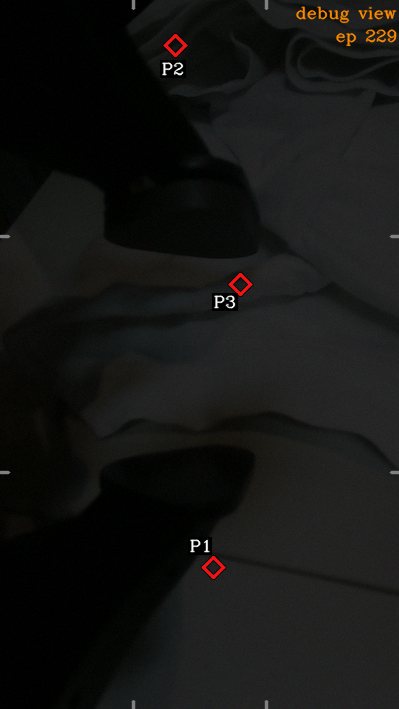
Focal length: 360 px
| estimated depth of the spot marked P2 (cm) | 19.3 |
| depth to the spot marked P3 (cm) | 14.7 |
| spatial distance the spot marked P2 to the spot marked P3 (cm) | 15.2 |
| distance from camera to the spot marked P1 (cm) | 10.2 |
